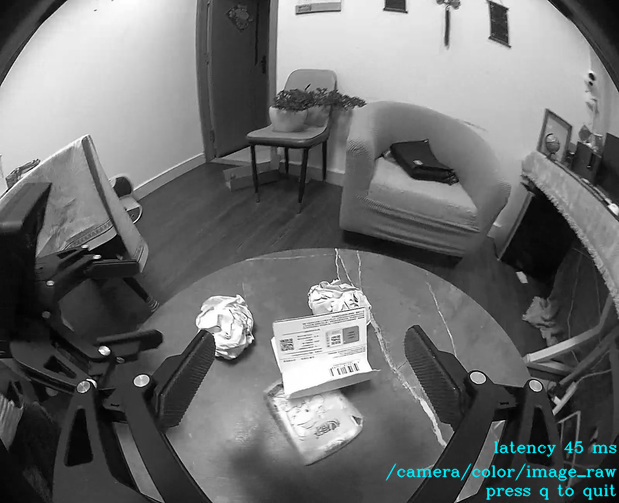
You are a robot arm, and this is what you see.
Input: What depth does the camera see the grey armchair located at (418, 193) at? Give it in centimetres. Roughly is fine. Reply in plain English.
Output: I'd estimate 84 cm.
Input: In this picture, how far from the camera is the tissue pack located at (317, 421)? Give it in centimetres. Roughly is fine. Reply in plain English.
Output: 15 cm or so.
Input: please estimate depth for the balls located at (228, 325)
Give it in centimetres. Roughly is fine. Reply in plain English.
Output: Roughly 19 cm from the viewpoint.
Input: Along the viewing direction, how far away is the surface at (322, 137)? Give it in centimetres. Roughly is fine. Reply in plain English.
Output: The depth is 121 cm.
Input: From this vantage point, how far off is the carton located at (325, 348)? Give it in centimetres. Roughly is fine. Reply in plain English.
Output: It's roughly 18 cm from the lens.
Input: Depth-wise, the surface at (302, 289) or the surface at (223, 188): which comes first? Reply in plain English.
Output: Should be the surface at (302, 289).
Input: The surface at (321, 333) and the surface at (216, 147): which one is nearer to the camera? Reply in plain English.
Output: Looks like the surface at (321, 333).
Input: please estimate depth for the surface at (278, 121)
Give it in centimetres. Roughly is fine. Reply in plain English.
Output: That's 116 cm.
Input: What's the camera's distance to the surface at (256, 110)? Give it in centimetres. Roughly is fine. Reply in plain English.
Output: 228 cm from the camera.
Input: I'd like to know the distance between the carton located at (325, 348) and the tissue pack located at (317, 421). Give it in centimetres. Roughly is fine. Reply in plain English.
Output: Best guess: 6 cm.
